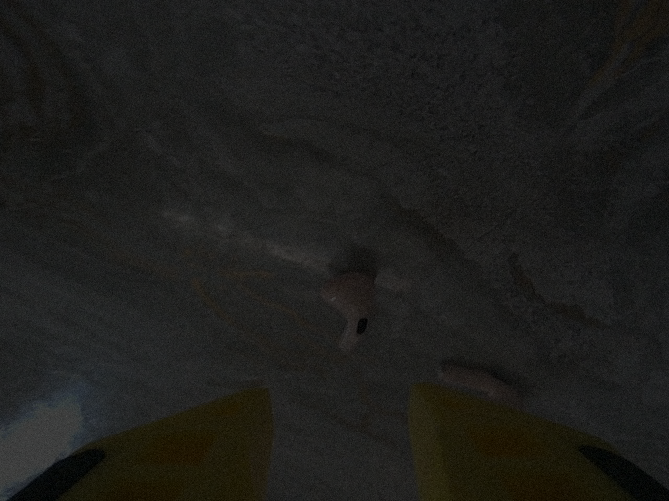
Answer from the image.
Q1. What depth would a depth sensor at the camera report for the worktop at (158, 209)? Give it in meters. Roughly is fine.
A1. 0.13

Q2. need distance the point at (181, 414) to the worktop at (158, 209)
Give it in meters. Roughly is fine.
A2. 0.08

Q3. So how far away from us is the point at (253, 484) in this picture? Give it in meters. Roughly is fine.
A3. 0.08

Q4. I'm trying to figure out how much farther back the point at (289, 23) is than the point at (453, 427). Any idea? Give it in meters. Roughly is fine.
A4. 0.03

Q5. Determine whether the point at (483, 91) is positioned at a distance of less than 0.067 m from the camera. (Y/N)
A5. N

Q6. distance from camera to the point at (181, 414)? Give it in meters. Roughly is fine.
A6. 0.08

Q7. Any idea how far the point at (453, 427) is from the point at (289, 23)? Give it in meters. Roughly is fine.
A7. 0.10

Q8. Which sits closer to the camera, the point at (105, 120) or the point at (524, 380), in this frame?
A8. point at (105, 120)

